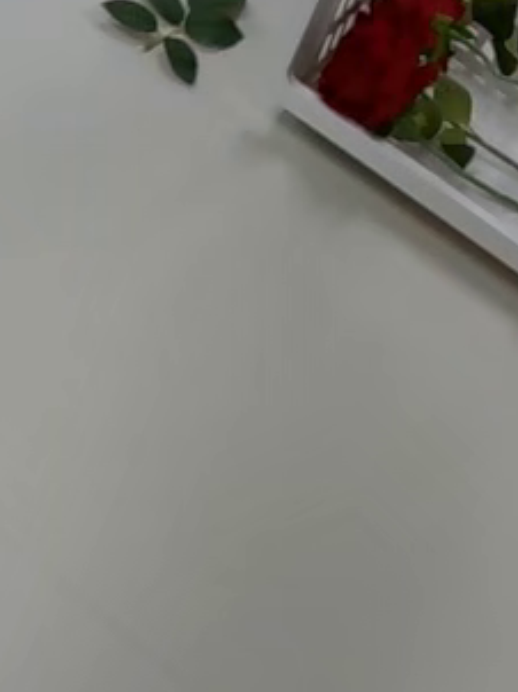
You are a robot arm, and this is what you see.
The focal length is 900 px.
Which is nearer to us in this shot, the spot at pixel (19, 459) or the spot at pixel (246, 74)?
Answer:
The spot at pixel (19, 459).
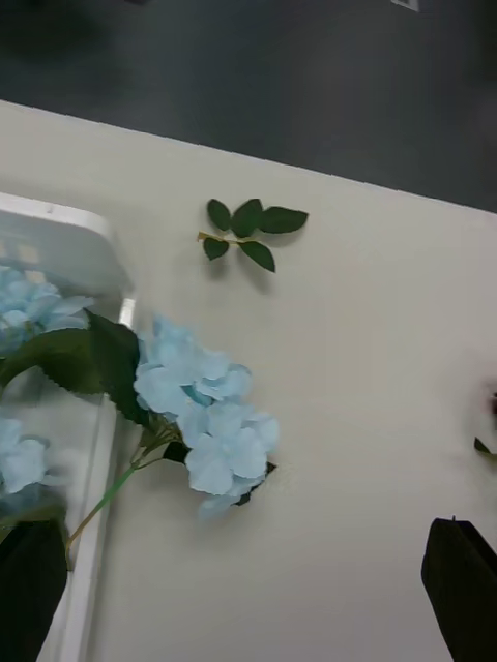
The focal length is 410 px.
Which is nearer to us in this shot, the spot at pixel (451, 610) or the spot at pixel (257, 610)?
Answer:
The spot at pixel (451, 610).
